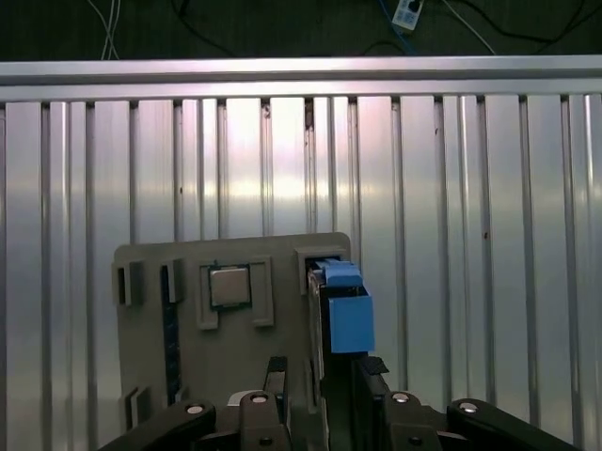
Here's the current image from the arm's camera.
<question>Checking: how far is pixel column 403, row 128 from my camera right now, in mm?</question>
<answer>344 mm.</answer>
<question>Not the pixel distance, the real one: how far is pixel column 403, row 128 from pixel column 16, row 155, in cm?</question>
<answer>35.5 cm.</answer>
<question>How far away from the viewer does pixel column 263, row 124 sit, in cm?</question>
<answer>34.7 cm.</answer>
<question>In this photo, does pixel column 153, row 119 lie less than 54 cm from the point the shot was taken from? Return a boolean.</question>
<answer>True</answer>
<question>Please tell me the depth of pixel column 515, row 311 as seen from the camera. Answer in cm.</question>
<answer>34.0 cm.</answer>
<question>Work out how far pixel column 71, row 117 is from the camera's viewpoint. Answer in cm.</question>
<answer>33.7 cm.</answer>
